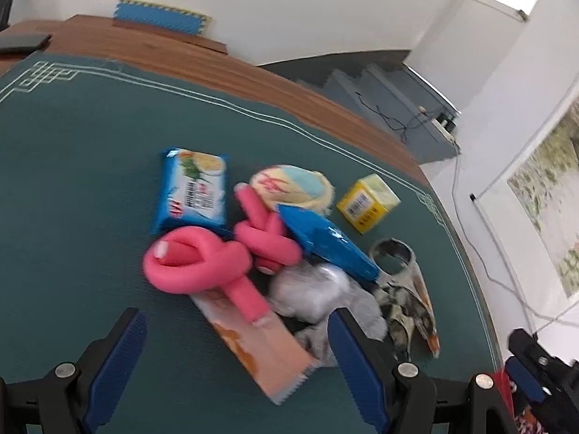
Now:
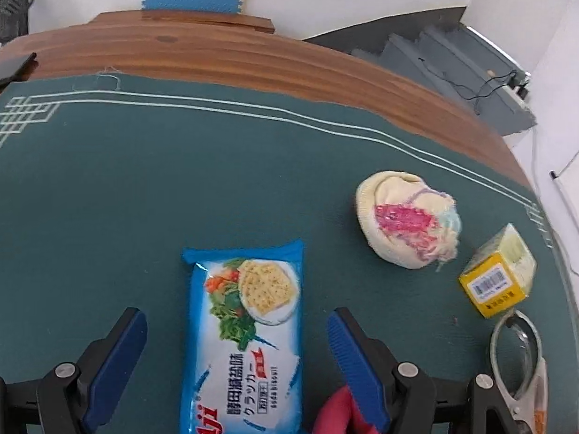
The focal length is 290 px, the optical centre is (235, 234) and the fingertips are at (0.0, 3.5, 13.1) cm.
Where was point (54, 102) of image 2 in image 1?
[74, 70]
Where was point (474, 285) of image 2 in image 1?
[348, 208]
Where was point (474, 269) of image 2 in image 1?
[345, 197]
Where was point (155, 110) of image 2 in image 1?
[148, 90]
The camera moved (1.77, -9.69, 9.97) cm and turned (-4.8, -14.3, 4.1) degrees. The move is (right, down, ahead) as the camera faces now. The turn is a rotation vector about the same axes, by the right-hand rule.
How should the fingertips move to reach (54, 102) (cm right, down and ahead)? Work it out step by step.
In image 1: (74, 70)
Lens distortion: too large to triangulate
Depth by eye ≈ 19.7 cm
Right of the camera ≈ -15.9 cm
Down from the camera ≈ -11.5 cm
From the fingertips = (right, down, depth) − fingertips = (-15.9, -11.5, 19.7) − (0.0, 3.5, 13.1) = (-15.9, -15.0, 6.6) cm
Would the fingertips close on that exact spot? no
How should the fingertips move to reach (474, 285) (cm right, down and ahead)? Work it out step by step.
In image 1: (348, 208)
Lens distortion: too large to triangulate
Depth by eye ≈ 15.2 cm
Right of the camera ≈ 17.1 cm
Down from the camera ≈ 3.7 cm
From the fingertips = (right, down, depth) − fingertips = (17.1, 3.7, 15.2) − (0.0, 3.5, 13.1) = (17.1, 0.2, 2.1) cm
Would the fingertips close on that exact spot? no
